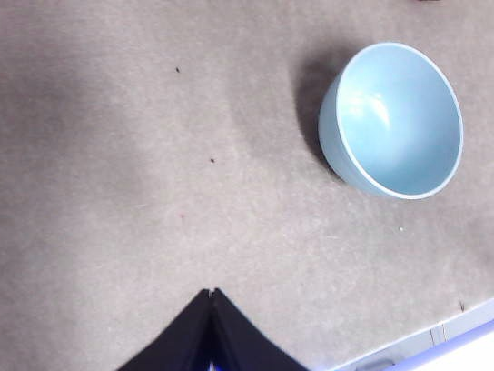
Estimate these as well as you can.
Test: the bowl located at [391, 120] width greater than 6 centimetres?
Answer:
yes
